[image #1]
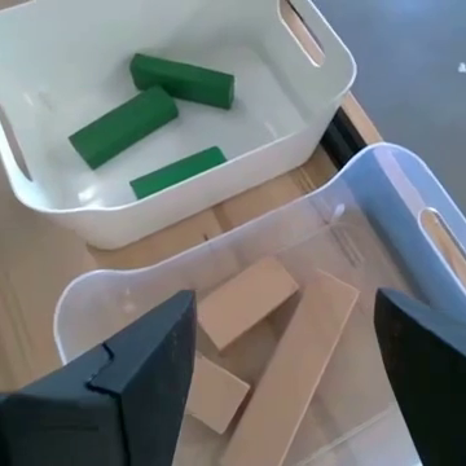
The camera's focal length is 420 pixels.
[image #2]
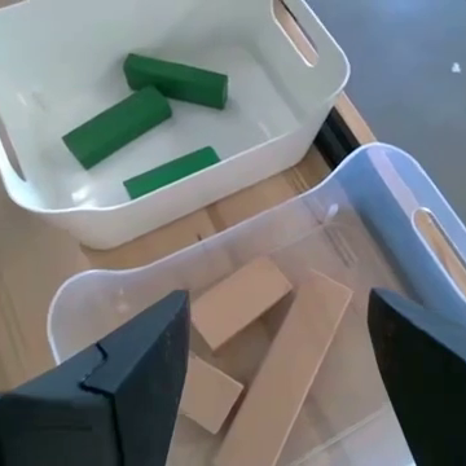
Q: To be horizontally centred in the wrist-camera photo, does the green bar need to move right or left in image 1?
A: Right.
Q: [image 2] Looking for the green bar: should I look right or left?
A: Left.
